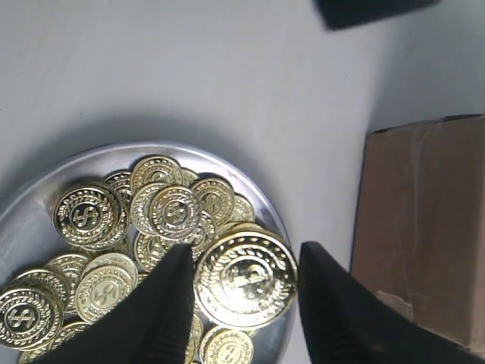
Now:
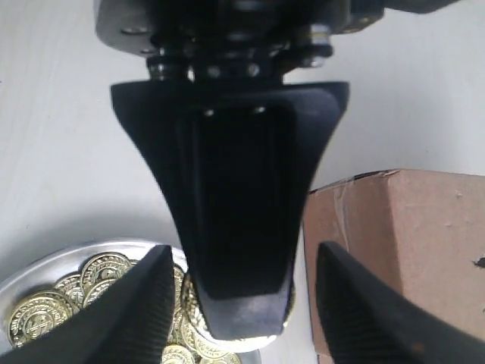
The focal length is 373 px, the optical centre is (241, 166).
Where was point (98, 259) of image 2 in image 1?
[151, 160]
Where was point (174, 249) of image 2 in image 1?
[228, 164]
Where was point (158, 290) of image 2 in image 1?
on the gripper
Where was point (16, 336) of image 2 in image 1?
[62, 222]
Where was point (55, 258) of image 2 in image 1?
[108, 150]
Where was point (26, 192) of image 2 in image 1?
[81, 76]
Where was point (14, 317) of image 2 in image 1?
[62, 203]
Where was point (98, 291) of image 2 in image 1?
[148, 193]
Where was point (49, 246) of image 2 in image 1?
[101, 137]
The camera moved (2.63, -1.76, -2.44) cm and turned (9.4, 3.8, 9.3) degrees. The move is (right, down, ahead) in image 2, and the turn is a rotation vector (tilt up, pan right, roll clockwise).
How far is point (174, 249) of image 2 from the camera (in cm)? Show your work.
Same point in image 1: (228, 164)
Lens distortion: small
Corrected for the turn = (228, 164) rotated by (-9.4, -3.8, -9.3) degrees = (208, 230)
Shift in x = 208 − 174 = 34 px
Pixels from centre = 208 − 241 = -33 px
Depth = (focal length × move right − pixels from centre × move ahead) / shift = (373 × 2.63 − (-33) × (-2.44)) / 34 = (980.99 − 80.52) / 34 = 900.47 / 34 = 26.5 cm
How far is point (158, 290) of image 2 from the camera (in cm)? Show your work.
Same point in image 1: it moves with the camera, so can't triangulate
Depth by eye ≈ 10.0 cm
